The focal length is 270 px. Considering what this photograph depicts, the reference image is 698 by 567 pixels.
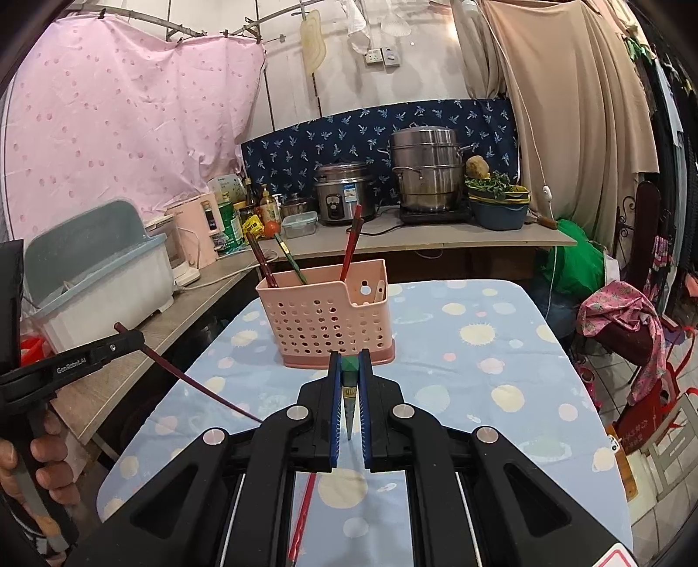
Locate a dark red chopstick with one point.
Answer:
(202, 388)

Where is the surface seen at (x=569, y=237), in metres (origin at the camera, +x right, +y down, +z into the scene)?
(0.759, -0.191, 0.695)

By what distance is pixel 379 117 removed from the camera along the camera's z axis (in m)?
1.097

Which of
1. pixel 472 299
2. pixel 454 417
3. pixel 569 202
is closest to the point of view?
pixel 454 417

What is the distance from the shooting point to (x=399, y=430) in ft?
0.234

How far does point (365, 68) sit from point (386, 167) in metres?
0.596

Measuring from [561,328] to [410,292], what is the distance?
0.856 meters

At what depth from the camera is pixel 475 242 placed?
0.751m

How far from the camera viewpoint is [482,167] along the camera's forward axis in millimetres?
922

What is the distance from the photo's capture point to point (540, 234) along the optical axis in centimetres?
74.4

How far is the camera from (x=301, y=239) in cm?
102.5

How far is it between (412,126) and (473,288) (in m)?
0.946

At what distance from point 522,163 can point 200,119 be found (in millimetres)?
1510

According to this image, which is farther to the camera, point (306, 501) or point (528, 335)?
point (528, 335)

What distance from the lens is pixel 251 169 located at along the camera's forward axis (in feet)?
4.401

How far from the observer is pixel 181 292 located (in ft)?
2.180

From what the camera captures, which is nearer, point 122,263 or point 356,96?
point 122,263

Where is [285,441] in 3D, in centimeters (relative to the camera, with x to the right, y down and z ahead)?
(-1.8, 4.0, 6.4)

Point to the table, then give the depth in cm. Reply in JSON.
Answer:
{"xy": [479, 348], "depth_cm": 38.4}
